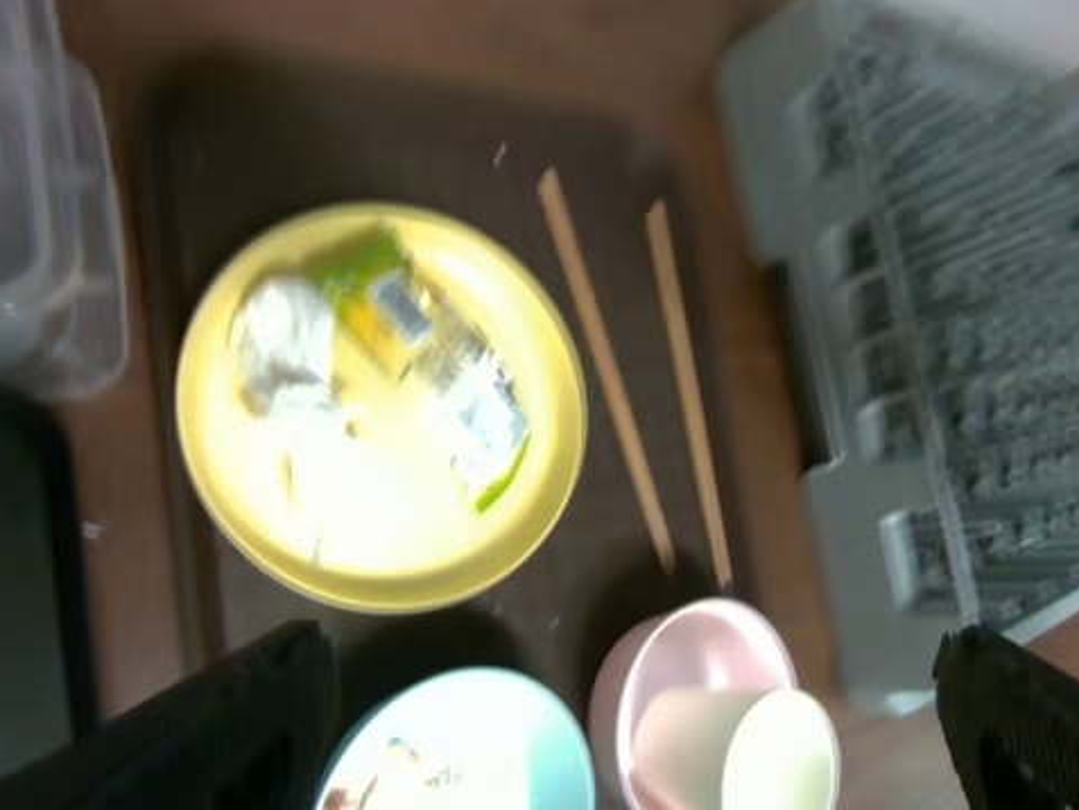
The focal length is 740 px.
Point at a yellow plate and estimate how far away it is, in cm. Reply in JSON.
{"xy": [417, 550], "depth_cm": 34.3}
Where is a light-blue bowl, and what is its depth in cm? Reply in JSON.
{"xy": [478, 738], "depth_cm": 33.7}
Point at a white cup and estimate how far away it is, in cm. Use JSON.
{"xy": [734, 750], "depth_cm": 32.6}
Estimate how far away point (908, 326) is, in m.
0.45
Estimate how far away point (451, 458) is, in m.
0.35
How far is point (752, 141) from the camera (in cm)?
51.8
